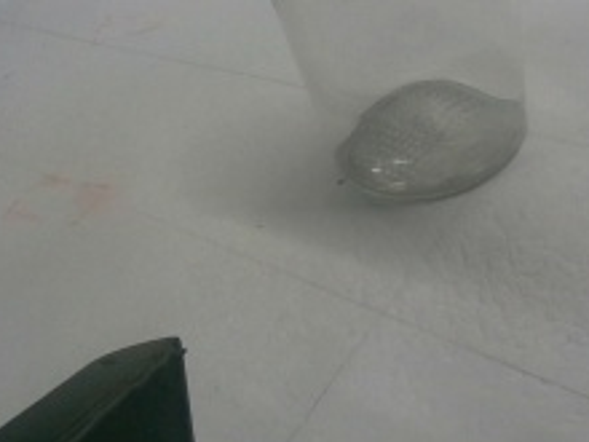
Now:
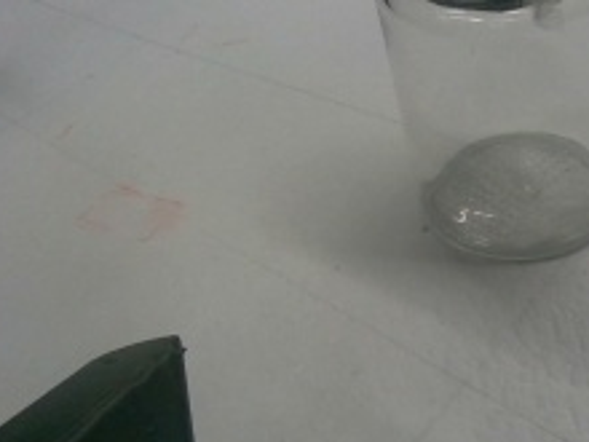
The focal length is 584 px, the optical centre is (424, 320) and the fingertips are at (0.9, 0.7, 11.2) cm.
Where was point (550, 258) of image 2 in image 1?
[456, 193]
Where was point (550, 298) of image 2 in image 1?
[457, 229]
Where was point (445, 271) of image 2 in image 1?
[360, 217]
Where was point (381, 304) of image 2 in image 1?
[303, 253]
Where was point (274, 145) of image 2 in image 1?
[192, 122]
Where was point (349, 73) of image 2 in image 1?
[260, 47]
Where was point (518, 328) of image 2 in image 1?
[429, 258]
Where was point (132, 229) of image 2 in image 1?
[61, 215]
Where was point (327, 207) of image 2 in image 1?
[247, 173]
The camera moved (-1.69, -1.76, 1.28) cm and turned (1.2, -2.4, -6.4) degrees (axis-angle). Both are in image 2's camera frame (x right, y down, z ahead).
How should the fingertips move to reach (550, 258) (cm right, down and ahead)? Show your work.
Match in image 1: (456, 193)
Lens distortion: small
Corrected for the turn = (456, 193) rotated by (-1.2, 2.4, 6.4) degrees = (494, 211)
Shift in x = 494 − 550 = -56 px
Pixels from centre = 494 − 424 = 70 px
Depth = (focal length × move right − pixels from centre × move ahead) ÷ shift = (584 × (-1.69) − 70 × 1.28) ÷ (-56) = (-986.96 − 89.6) ÷ (-56) = -1076.56 ÷ (-56) = 19.2 cm
Right of the camera = (x − centre x) × depth ÷ focal length = (550 − 424) × 19.2 ÷ 584 = 4.1 cm
Down from the camera = (y − centre y) × depth ÷ focal length = (258 − 320) × 19.2 ÷ 584 = -2.0 cm
Offset = (right, down, depth) − fingertips = (4.1, -2.0, 19.2) − (0.9, 0.7, 11.2) = (3.2, -2.7, 8.0) cm
Between the fingers? no
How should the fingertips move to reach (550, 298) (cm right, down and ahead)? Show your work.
Match in image 1: (457, 229)
Lens distortion: small
Corrected for the turn = (457, 229) rotated by (-1.2, 2.4, 6.4) degrees = (491, 247)
Shift in x = 491 − 550 = -59 px
Pixels from centre = 491 − 424 = 67 px
Depth = (focal length × move right − pixels from centre × move ahead) ÷ shift = (584 × (-1.69) − 67 × 1.28) ÷ (-59) = (-986.96 − 85.76) ÷ (-59) = -1072.72 ÷ (-59) = 18.2 cm
Right of the camera = (x − centre x) × depth ÷ focal length = (550 − 424) × 18.2 ÷ 584 = 3.9 cm
Down from the camera = (y − centre y) × depth ÷ focal length = (298 − 320) × 18.2 ÷ 584 = -0.7 cm
Offset = (right, down, depth) − fingertips = (3.9, -0.7, 18.2) − (0.9, 0.7, 11.2) = (3.0, -1.4, 7.0) cm
Between the fingers? no
